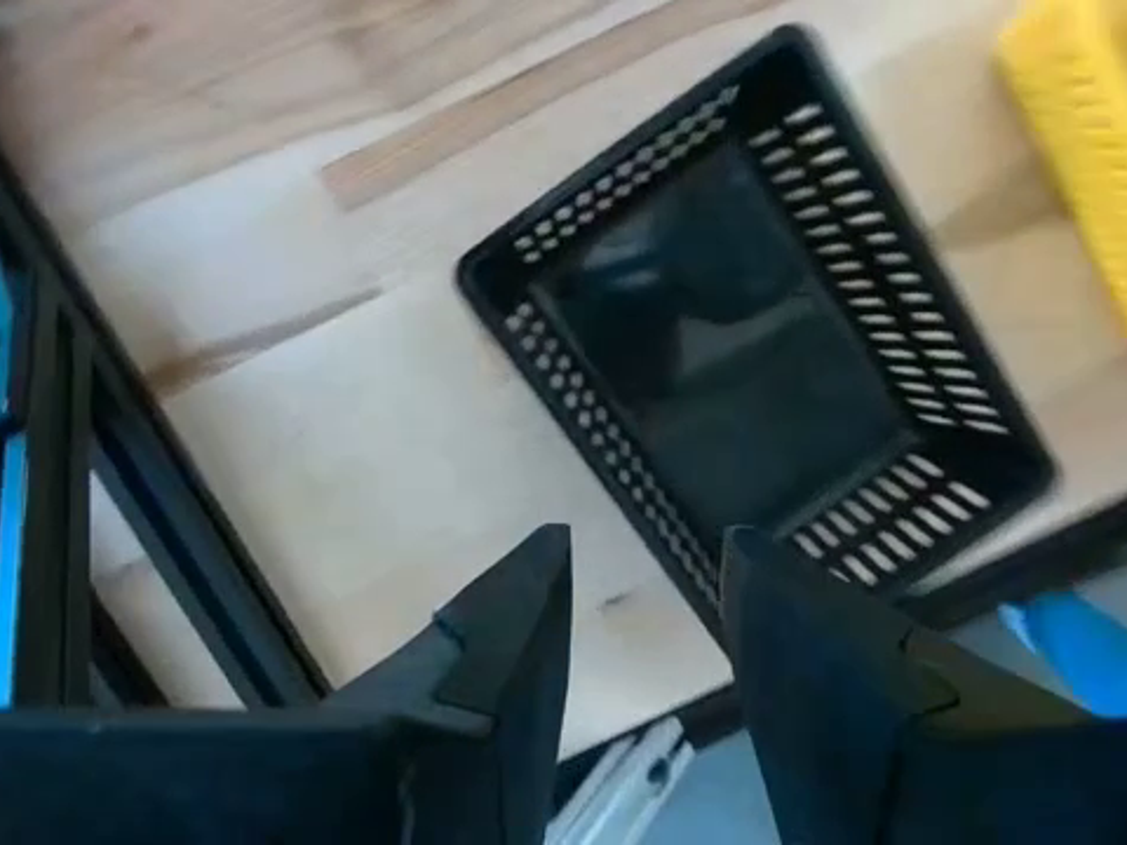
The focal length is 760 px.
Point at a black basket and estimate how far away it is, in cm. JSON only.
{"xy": [712, 296], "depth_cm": 26.3}
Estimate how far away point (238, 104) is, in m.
0.24
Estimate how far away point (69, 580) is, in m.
0.18
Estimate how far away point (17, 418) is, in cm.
18.8
